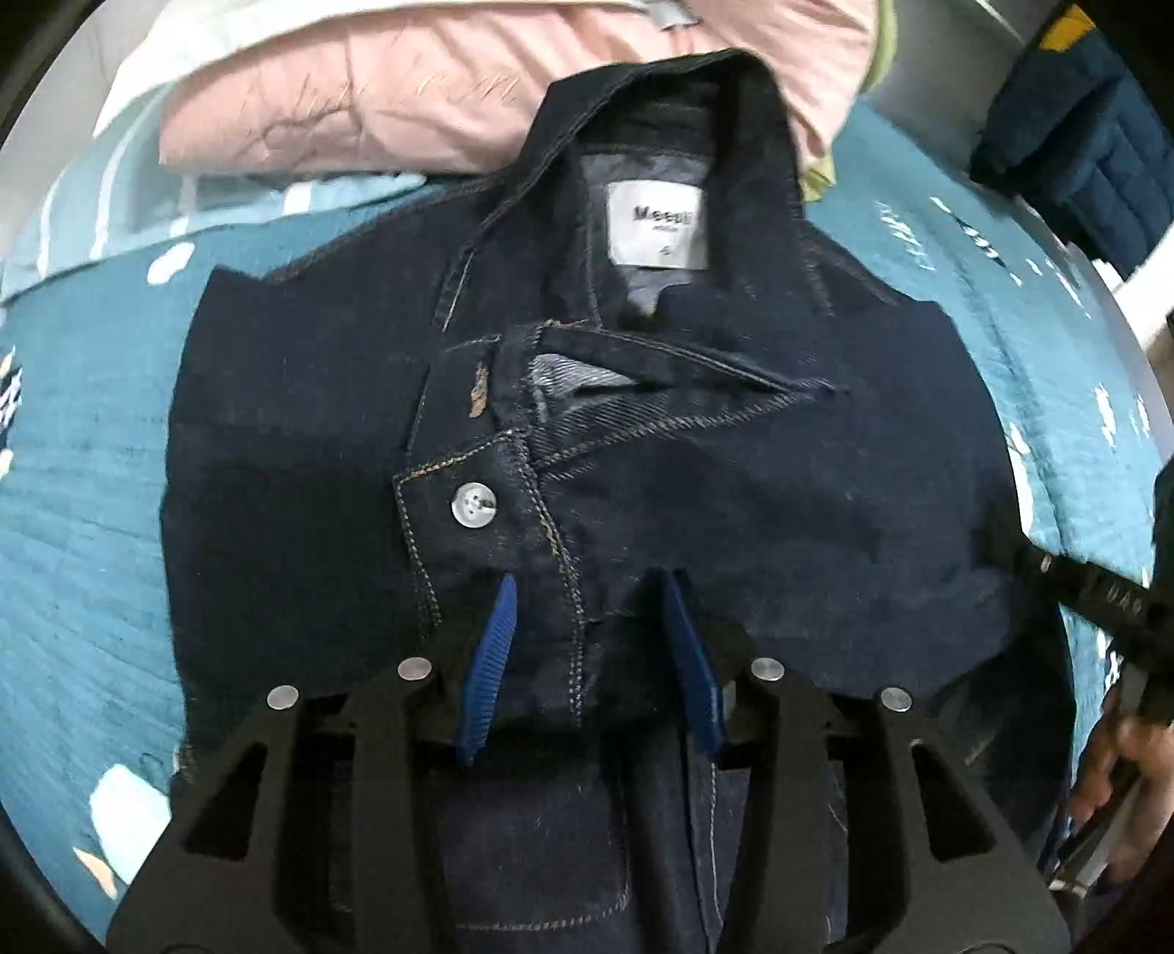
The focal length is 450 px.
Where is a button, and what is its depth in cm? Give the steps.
Pixel: (474, 505)
Opposite edges: (473, 482), (473, 528)
Apparent span = 528 - 482 = 46 px
True span ≈ 1.3 cm
Distance from the camera = focal length * true span / apparent span = 450 * 1.3 / 46 = 12.7 cm
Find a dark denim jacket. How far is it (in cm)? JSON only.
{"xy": [588, 441], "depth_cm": 12.7}
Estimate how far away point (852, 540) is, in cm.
13.7
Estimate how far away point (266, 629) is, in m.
0.111
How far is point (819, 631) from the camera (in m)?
0.127
